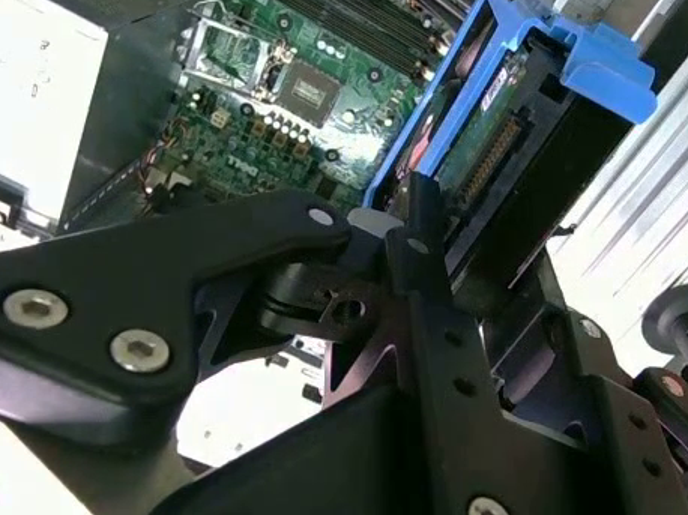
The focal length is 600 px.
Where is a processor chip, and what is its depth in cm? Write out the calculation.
Location: (308, 90)
Opposite edges: (282, 81), (332, 106)
Size in pixels = √((332 - 282)² + (106 - 81)²) = 56 px
Real size ≈ 4.2 cm
Distance = focal length × real size / size in pixels = 600 × 4.2 / 56 = 45.0 cm
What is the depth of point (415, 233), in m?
0.124
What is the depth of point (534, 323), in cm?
13.2
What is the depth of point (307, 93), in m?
0.458
